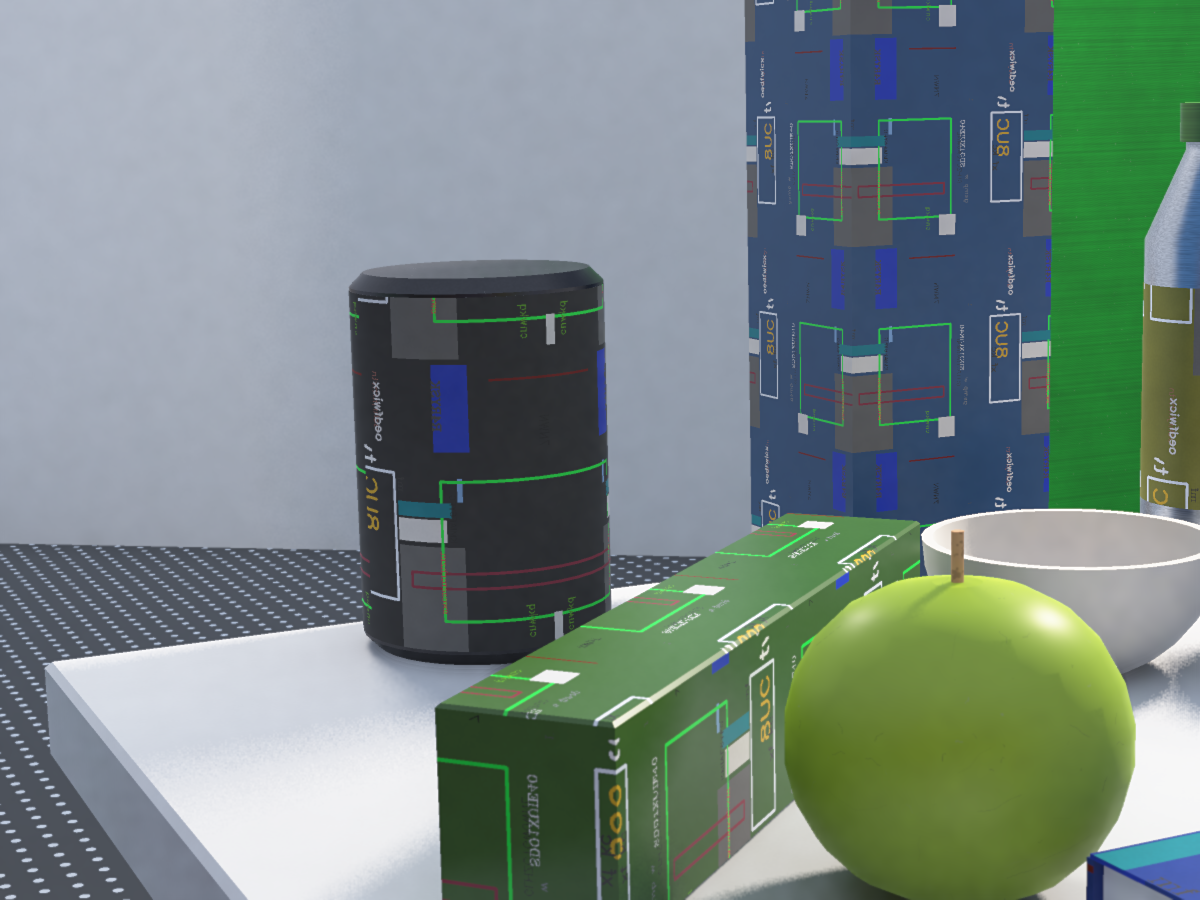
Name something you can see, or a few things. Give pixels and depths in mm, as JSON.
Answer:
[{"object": "can", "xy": [480, 456], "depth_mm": 588}, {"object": "box", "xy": [650, 722], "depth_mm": 401}]

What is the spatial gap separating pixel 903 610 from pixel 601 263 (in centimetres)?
352.6

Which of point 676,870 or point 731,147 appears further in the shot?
point 731,147

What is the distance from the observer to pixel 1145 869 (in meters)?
0.38

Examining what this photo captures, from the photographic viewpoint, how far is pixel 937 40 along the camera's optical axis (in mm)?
626

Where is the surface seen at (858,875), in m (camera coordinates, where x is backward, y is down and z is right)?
(-0.412, 0.083, 0.050)

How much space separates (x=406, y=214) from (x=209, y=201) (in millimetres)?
390

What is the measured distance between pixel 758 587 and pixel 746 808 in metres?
0.06

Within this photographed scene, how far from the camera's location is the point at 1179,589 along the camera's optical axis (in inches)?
21.73

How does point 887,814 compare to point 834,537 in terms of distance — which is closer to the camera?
point 887,814

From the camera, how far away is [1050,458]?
6.818 feet

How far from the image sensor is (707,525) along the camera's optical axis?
3952mm

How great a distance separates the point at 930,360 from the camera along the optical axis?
0.64m

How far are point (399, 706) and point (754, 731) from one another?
14.0cm

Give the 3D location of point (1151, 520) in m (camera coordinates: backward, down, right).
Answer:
(-0.608, 0.020, 0.158)

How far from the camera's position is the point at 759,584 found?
0.49 m

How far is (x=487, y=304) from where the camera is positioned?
0.58 meters

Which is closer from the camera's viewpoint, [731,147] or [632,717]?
[632,717]
